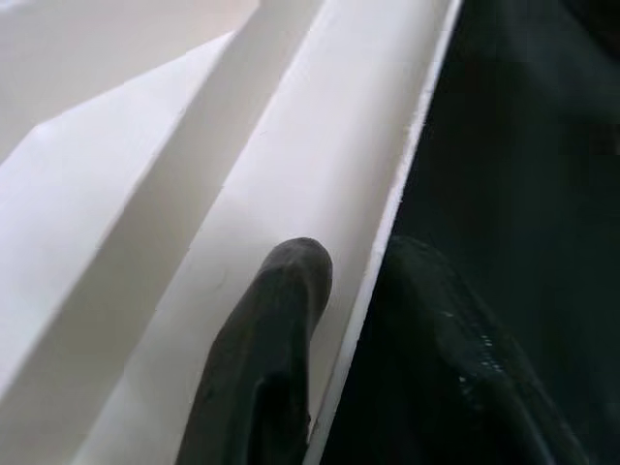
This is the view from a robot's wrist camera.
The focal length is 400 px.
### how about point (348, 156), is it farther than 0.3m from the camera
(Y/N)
N.

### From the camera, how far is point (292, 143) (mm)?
Roughly 167mm from the viewpoint.

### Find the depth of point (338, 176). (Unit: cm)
Maybe 15.0cm.

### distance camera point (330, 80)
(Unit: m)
It's roughly 0.183m from the lens.

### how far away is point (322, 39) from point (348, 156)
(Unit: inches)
About 3.1in.

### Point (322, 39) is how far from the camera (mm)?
195mm or so.

